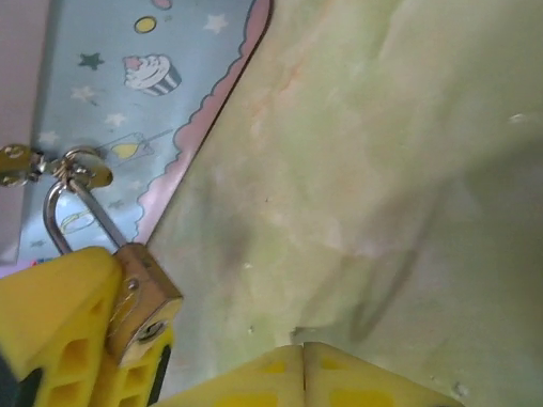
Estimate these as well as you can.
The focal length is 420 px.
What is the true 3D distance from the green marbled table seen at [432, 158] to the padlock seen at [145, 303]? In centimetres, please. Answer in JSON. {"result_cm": 9.1}
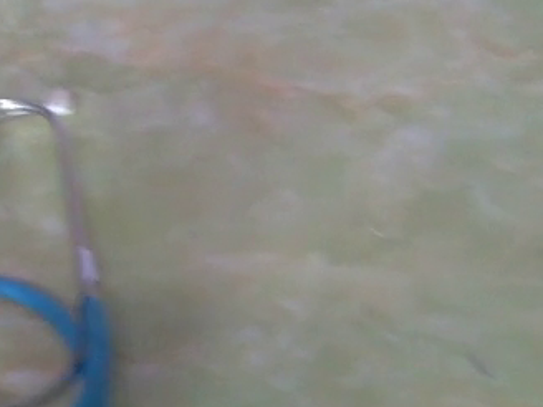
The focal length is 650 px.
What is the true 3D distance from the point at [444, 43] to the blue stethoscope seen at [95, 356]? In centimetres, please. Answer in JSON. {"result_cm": 21.9}
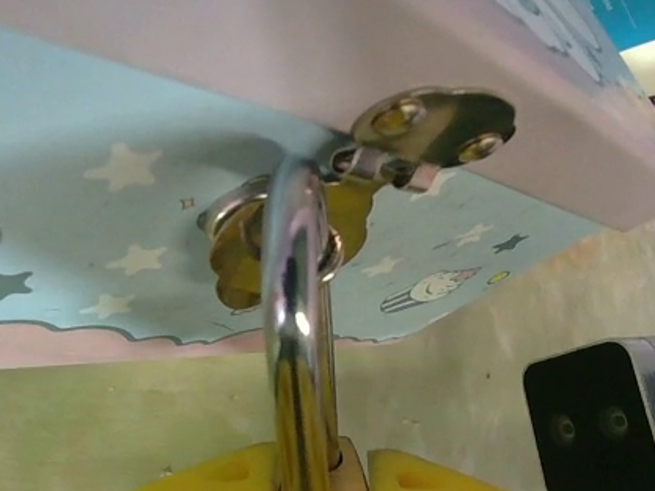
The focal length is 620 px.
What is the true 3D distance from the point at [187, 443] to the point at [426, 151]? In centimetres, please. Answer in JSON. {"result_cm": 11.4}
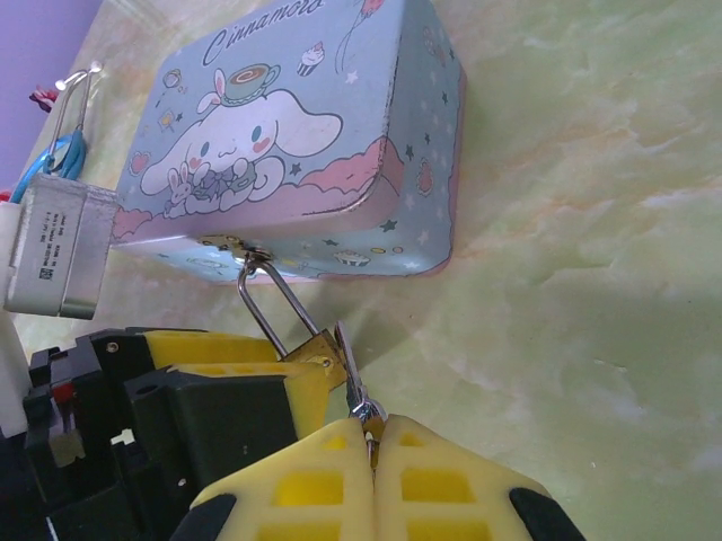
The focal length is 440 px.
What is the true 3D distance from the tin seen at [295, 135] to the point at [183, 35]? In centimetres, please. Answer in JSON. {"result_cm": 37.4}
